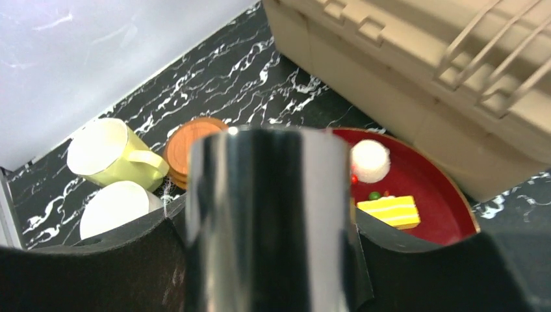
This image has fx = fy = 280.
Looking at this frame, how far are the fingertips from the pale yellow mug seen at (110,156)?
About 286 mm straight-line.
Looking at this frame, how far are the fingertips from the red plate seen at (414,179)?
About 292 mm straight-line.
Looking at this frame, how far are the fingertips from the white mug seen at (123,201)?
About 259 mm straight-line.
